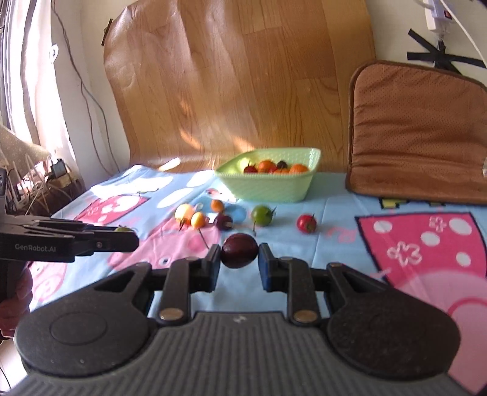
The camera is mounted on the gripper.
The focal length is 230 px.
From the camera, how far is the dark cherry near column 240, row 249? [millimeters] Around 137 millimetres
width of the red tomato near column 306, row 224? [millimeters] Around 26 millimetres
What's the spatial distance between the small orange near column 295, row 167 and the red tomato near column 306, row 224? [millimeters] Around 125 millimetres
